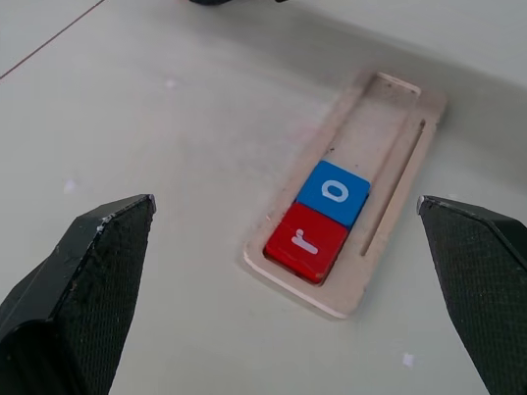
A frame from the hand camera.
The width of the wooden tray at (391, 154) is 6.2 cm.
